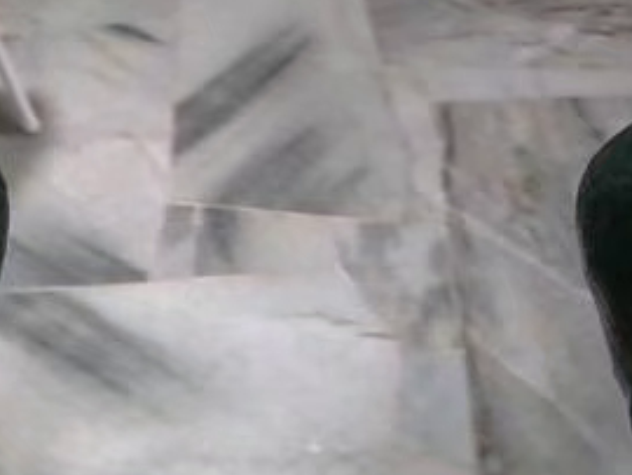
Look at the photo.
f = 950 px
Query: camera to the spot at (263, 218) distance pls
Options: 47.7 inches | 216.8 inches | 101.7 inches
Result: 47.7 inches
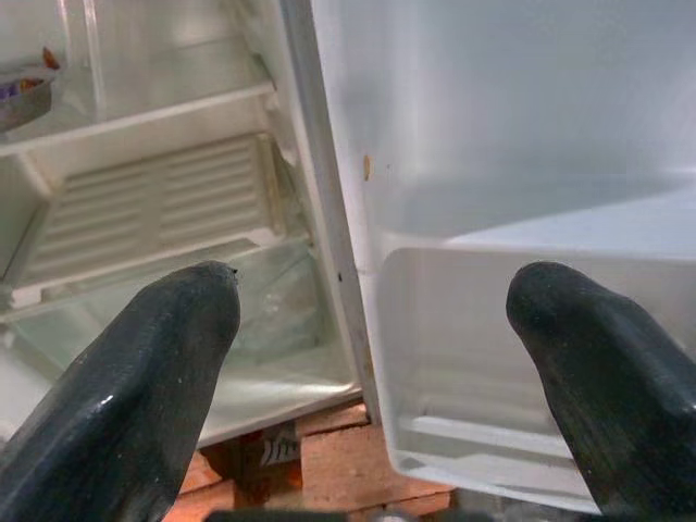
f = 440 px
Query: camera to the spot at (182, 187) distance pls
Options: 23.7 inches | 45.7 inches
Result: 23.7 inches
